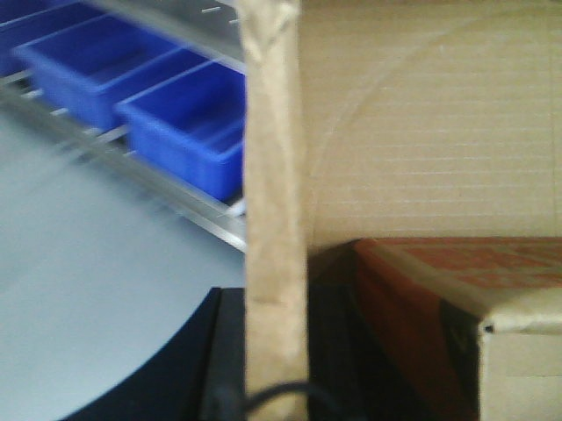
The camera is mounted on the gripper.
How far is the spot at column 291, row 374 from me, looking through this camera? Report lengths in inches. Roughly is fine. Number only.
3
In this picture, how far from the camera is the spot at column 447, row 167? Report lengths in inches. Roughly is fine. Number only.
10
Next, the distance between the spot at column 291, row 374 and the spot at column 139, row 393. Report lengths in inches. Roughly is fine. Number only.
1
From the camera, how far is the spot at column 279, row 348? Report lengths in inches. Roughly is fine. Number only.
3
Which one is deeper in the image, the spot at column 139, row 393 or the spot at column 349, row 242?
spot at column 349, row 242
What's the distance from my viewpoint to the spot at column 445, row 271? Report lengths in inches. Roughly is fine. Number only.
5
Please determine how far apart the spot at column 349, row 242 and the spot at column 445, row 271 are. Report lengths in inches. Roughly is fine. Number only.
4
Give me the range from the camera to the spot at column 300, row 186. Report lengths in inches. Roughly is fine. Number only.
3
